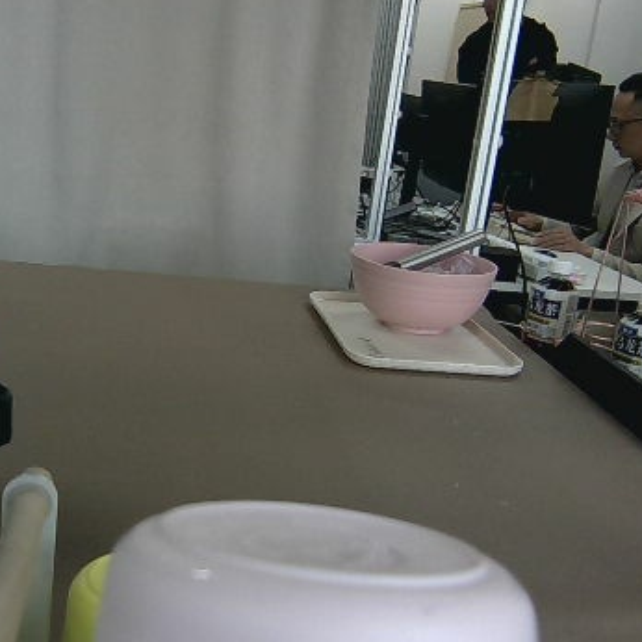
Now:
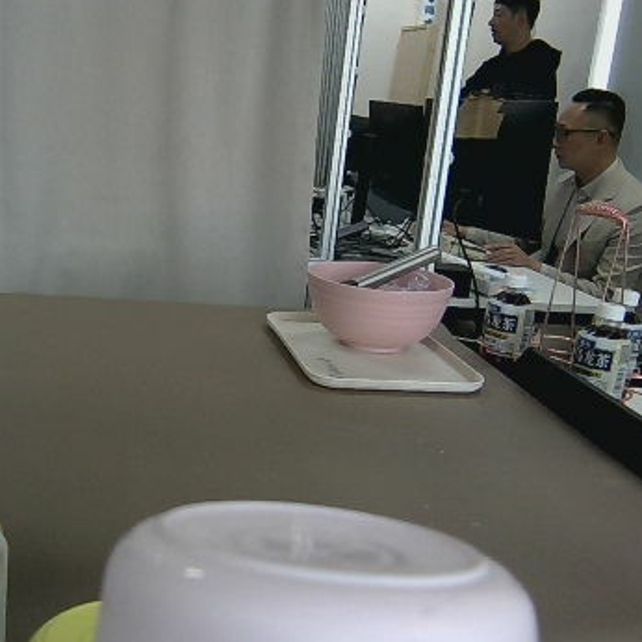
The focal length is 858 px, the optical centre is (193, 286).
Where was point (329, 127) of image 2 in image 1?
[379, 106]
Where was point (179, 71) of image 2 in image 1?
[230, 49]
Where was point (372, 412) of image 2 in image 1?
[408, 392]
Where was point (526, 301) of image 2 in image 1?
[569, 287]
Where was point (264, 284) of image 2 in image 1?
[308, 263]
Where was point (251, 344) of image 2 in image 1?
[292, 321]
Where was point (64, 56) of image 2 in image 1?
[117, 33]
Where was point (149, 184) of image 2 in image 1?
[197, 161]
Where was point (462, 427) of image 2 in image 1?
[498, 410]
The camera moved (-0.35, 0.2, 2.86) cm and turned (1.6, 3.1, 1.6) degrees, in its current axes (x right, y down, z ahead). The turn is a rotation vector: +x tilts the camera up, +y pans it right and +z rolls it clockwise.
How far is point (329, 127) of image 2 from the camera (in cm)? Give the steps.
Same point in image 1: (379, 106)
Lens distortion: small
Without the rotation = (379, 106) rotated by (-1.6, -3.1, -1.6) degrees = (325, 128)
Parallax in x = 325 - 329 = -4 px, too small to triangulate
Depth ≈ 202.7 cm
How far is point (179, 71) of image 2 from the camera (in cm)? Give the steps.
Same point in image 1: (230, 49)
Lens distortion: small
Without the rotation = (230, 49) rotated by (-1.6, -3.1, -1.6) degrees = (177, 74)
Parallax in y = 74 - 71 = 3 px, too small to triangulate
Depth ≈ 188.7 cm
